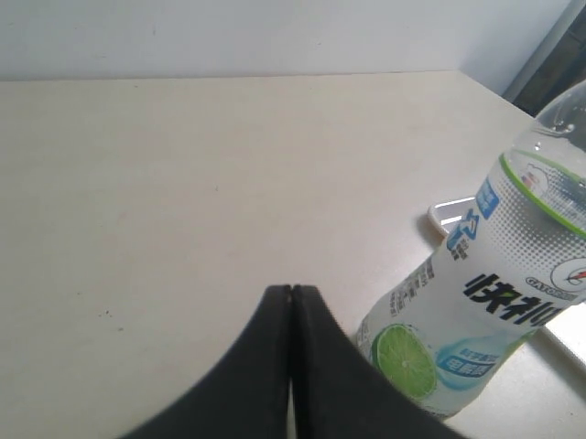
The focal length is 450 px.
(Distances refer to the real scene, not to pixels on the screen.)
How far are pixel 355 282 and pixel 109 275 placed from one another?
16.4 centimetres

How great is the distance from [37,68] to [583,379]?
482mm

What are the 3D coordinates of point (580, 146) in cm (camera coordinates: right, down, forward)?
(11.3, -2.1, 17.9)

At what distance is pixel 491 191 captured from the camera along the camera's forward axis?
0.648 feet

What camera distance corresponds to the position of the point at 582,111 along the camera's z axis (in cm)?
17.9

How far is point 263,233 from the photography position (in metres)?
0.33

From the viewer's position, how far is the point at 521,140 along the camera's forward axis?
0.657 feet

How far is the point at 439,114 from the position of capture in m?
0.71

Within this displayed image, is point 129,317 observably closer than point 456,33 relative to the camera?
Yes

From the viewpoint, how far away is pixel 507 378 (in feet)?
1.00

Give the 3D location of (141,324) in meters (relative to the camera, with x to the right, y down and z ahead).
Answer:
(-0.077, 0.065, 0.234)

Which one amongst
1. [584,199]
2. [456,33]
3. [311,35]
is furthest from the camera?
[456,33]

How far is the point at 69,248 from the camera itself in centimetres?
25.5

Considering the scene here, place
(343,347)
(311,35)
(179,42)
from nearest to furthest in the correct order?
(343,347) → (179,42) → (311,35)

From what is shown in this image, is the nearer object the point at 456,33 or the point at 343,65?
the point at 343,65

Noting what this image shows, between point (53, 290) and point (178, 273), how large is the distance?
0.215 ft

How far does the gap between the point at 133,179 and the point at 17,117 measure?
96mm

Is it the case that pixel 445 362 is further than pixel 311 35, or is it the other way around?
pixel 311 35

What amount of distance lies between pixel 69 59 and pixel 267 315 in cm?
36.4

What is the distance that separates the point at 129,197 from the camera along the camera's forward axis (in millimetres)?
304

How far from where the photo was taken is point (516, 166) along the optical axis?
0.620 feet

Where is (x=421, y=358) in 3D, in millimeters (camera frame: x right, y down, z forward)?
(65, 79, 225)

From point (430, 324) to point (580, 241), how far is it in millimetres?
79
